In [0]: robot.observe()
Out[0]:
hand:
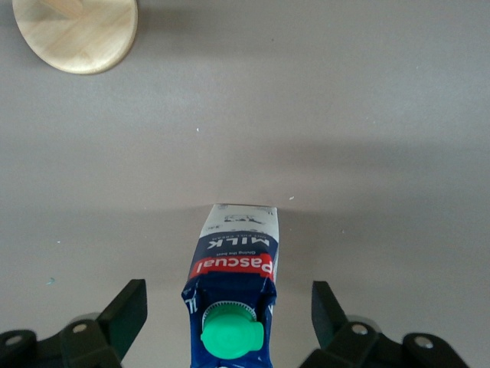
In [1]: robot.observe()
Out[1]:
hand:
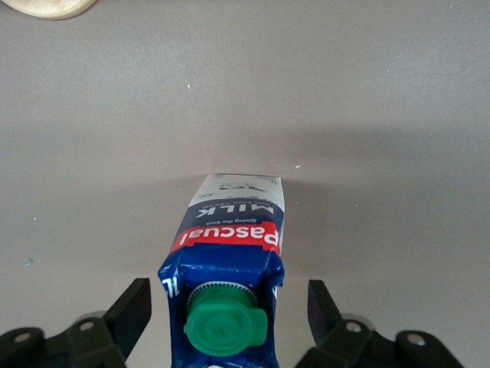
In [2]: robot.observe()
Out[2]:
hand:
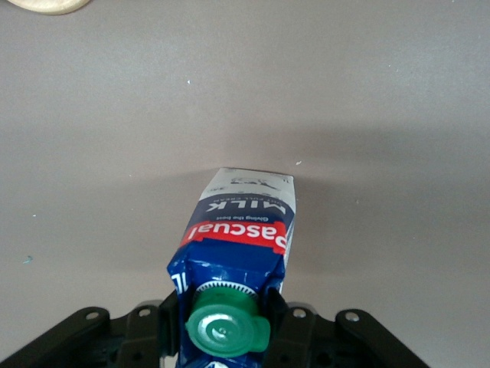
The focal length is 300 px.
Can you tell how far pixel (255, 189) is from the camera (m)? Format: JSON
{"result_m": 0.217}
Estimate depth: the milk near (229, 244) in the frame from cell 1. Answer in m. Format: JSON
{"result_m": 0.140}
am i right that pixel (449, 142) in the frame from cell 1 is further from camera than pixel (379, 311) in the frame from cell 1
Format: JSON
{"result": false}
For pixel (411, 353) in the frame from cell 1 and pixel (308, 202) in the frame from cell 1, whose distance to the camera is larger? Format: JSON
{"result": "pixel (308, 202) in the frame from cell 1"}
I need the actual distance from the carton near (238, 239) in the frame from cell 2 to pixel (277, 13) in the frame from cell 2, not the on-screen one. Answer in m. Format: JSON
{"result_m": 0.224}
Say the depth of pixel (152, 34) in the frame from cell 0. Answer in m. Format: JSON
{"result_m": 0.315}
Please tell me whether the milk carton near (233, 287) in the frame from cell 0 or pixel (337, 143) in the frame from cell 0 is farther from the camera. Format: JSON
{"result": "pixel (337, 143) in the frame from cell 0"}
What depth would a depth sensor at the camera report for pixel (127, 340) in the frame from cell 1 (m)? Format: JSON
{"result_m": 0.125}
